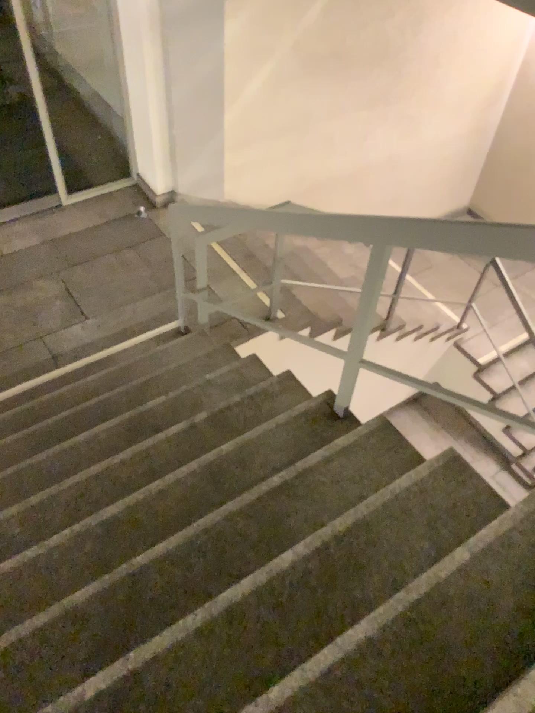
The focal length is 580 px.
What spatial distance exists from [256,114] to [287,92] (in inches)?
12.9

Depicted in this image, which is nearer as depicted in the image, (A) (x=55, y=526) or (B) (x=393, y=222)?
(B) (x=393, y=222)

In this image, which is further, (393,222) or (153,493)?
(153,493)

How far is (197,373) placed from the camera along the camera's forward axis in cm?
305

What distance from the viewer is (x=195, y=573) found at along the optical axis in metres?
1.75

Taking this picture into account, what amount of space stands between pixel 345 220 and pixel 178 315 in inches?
72.8

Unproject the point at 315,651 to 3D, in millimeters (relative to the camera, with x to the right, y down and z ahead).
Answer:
(120, 749, 1445)

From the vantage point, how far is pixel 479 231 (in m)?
1.41

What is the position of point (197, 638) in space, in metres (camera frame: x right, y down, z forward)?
(-0.17, 0.73, 1.48)

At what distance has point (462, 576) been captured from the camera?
1459 millimetres

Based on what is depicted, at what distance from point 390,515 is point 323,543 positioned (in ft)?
0.74

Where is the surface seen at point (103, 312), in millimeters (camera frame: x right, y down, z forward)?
(-1123, -255, 4016)

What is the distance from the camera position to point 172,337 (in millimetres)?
3717

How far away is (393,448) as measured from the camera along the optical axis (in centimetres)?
208

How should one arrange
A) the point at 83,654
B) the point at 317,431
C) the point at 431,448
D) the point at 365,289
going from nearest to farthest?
1. the point at 83,654
2. the point at 365,289
3. the point at 431,448
4. the point at 317,431

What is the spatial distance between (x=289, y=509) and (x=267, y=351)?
2122 mm

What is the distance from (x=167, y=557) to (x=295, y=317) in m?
2.83

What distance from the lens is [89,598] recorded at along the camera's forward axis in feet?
5.49

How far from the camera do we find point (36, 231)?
4559mm

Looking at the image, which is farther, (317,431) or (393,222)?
(317,431)

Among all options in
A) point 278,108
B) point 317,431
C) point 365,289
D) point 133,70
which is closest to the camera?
point 365,289

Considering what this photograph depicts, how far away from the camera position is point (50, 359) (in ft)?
12.0

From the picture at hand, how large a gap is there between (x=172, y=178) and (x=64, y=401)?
7.65ft
